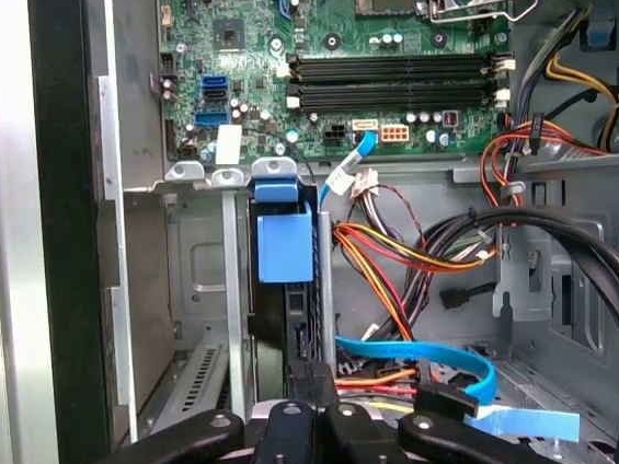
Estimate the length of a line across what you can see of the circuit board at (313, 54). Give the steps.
Real size ≈ 22.3 cm
Edge pixels: (161, 54), (486, 54)
Apparent size = 486 - 161 = 325 px
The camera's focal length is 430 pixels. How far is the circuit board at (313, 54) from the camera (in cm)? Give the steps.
Depth = focal length × real size / apparent size = 430 × 22.3 / 325 = 29.5 cm
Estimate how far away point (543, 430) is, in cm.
12.1
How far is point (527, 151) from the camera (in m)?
0.28
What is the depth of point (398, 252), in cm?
24.8
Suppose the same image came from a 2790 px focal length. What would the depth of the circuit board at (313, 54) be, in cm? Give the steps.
Depth = focal length × real size / apparent size = 2790 × 22.3 / 325 = 191.4 cm
